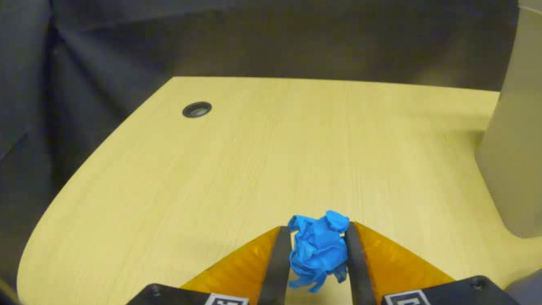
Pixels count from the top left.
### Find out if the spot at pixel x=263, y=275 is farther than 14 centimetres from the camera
No

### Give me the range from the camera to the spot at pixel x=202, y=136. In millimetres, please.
390 millimetres

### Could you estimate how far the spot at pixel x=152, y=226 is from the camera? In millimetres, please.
278 millimetres

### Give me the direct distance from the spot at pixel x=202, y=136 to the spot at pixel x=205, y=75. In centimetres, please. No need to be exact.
20 centimetres

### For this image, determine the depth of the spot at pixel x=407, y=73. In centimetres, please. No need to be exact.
41 centimetres

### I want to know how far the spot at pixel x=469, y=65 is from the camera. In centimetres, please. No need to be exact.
36 centimetres

